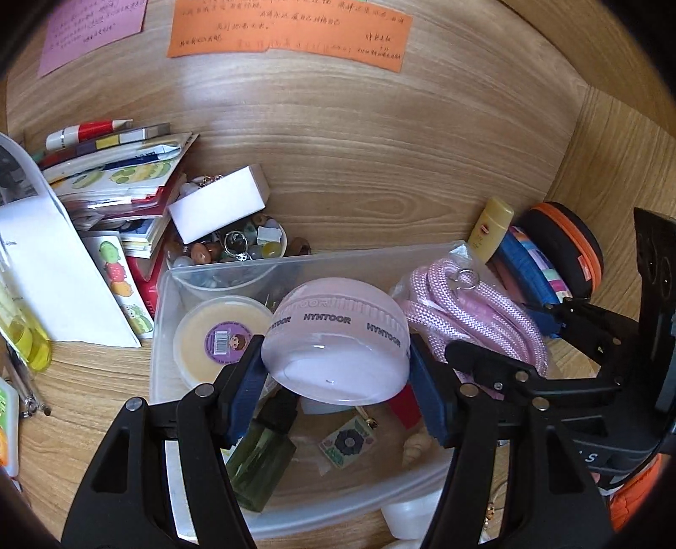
<question>Find which of point (410, 471) and point (185, 104) lies farther from the camera. Use a full sentence.</question>
<answer>Between point (410, 471) and point (185, 104), the greater distance from the camera belongs to point (185, 104).</answer>
<question>depth check: point (521, 141) beyond point (174, 287)? Answer yes or no.</question>
<answer>yes</answer>
<question>What distance is point (321, 419) from the camera at, in cm? Use a full sentence.</question>
<answer>The distance between the lens and point (321, 419) is 15.5 cm.</answer>
<question>Does the camera see point (340, 460) from a shorter distance than point (359, 285)? Answer yes or no.</question>
<answer>no</answer>
